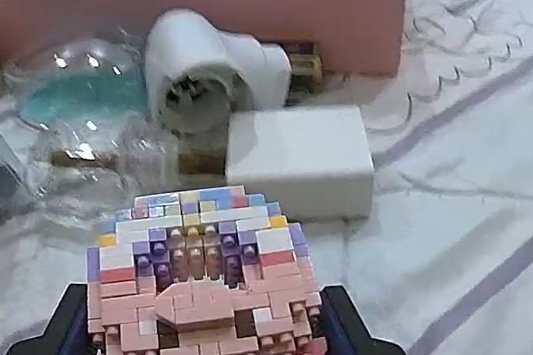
**Question:** Which horizontal direction in the camera image points from the brick-built toy toward the white charger block at 310,159: left or right?
**Answer:** Right

**Question:** To keep the brick-built toy from colliding with the white charger block at 310,159, which sideways direction in the image should it not be moved, left or right?
**Answer:** Right

**Question:** If this image were a map with north pointing up, which of the white charger block at 310,159 or the brick-built toy would lie further north?
**Answer:** The white charger block

**Question:** Someone says the white charger block at 310,159 is farther from the camera than the brick-built toy. Are they right?
**Answer:** Yes

